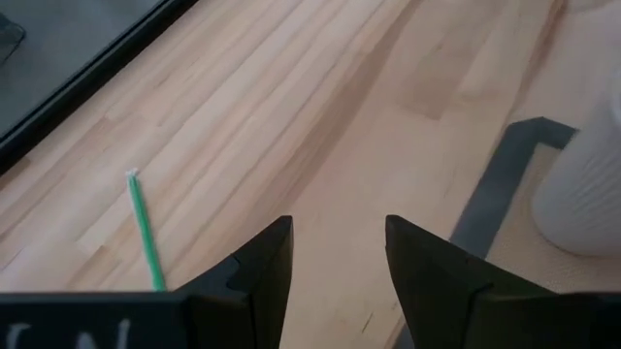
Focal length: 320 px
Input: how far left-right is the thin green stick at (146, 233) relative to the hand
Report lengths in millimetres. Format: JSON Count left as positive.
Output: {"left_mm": 146}
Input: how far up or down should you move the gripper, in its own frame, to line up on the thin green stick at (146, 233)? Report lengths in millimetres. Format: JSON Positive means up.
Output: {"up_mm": -73}
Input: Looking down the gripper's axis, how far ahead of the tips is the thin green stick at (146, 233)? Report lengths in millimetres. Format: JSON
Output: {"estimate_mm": 125}
